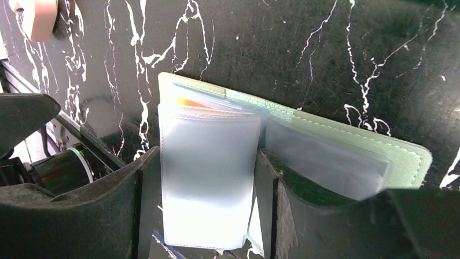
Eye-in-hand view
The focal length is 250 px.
Operator: Is the small pinkish-white clip left or right of the robot hand?
Robot: left
Operator: Tell me whether the jaws would still fall short of the small pinkish-white clip once pushed 80 mm along their axis. True or false?
Robot: True
